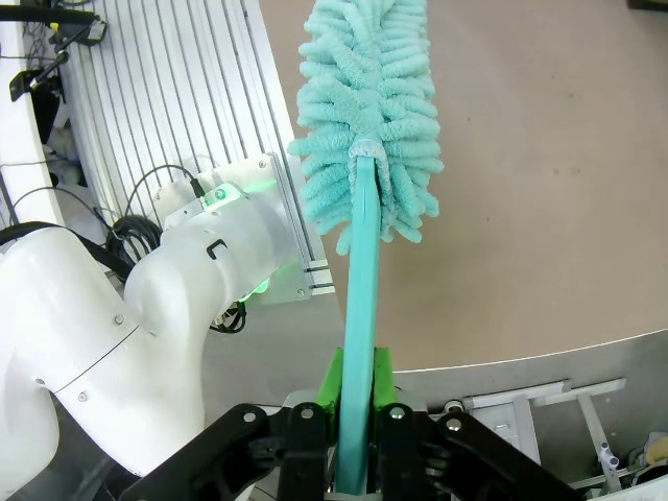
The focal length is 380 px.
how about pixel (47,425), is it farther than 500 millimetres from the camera No.
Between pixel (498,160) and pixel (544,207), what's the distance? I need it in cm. Around 6.8 centimetres, point to point.
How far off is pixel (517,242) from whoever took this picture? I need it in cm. 36.3 centimetres or so.
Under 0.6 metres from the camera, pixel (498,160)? Yes.
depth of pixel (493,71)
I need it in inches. Roughly 12.0 inches.
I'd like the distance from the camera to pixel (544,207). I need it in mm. That's 339 millimetres.
